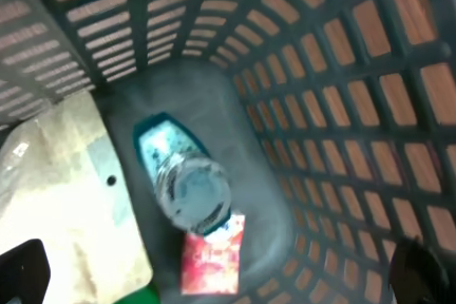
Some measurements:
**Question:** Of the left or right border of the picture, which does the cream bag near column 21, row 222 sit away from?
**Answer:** right

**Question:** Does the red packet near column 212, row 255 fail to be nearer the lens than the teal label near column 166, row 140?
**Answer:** yes

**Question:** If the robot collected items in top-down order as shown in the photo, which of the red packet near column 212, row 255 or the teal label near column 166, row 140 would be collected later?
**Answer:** the red packet

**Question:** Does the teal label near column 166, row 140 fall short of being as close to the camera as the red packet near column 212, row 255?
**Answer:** no

